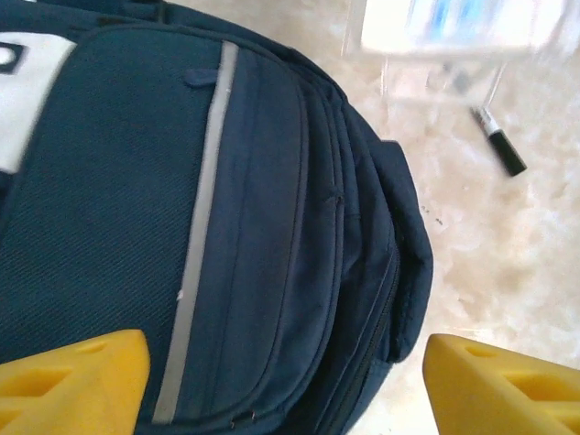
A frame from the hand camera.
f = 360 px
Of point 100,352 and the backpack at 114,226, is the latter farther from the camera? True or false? True
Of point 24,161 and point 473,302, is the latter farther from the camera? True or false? True
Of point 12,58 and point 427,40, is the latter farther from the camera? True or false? False
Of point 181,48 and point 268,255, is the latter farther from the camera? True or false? False
